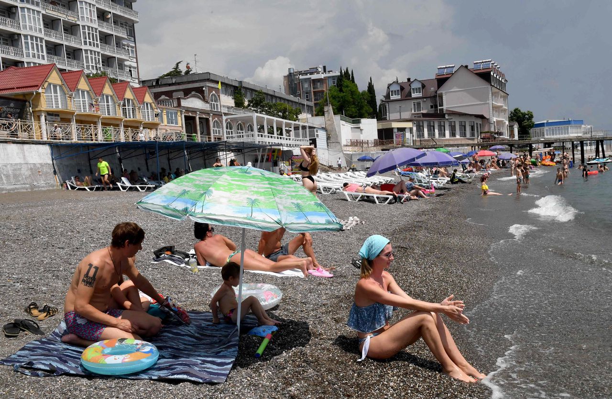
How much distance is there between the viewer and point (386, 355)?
4422 mm

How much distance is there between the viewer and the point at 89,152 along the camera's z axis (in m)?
24.6

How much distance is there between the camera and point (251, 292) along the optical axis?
593 centimetres

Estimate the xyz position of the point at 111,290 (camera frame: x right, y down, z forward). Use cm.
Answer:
(-184, 86, 453)

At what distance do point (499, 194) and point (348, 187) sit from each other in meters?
9.68

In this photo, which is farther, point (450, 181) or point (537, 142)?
point (537, 142)

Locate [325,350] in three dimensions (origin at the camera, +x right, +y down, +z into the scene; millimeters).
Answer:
(193, 1502, 4758)

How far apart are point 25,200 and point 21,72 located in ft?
50.0

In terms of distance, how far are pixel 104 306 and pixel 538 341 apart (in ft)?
14.6

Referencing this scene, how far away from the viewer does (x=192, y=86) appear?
4903 centimetres

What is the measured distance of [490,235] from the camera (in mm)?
12500

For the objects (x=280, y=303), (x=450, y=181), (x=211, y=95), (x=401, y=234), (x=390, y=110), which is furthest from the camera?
(x=390, y=110)

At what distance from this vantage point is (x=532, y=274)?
8.06 m

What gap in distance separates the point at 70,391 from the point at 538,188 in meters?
30.4

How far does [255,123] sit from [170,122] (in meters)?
10.4

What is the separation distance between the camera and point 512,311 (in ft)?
20.3

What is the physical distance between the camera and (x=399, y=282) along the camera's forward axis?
24.7ft

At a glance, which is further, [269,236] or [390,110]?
[390,110]

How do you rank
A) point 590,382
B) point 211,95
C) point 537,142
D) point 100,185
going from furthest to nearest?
point 537,142, point 211,95, point 100,185, point 590,382

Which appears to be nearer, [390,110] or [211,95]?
[211,95]

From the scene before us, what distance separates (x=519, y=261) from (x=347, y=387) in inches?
251

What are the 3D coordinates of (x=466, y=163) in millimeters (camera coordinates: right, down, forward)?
(15935, -3575, 47312)

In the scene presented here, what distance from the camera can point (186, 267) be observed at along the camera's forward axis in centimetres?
770
